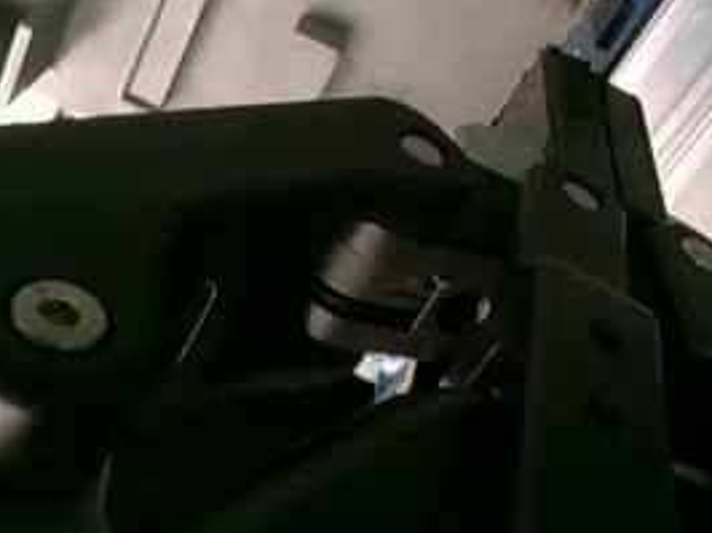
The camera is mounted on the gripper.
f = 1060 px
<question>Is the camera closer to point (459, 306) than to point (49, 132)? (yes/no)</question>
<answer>no</answer>
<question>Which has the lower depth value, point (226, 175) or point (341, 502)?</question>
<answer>That's point (341, 502).</answer>
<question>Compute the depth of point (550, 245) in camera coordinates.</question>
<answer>I'd say 11.2 cm.</answer>
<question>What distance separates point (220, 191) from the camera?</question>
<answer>Maybe 9.6 cm.</answer>
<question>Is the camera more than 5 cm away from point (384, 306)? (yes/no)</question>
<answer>yes</answer>
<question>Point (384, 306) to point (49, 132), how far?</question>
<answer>Estimated: 4.0 cm.</answer>
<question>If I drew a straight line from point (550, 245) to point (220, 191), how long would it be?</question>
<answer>About 3.6 cm, straight-line.</answer>
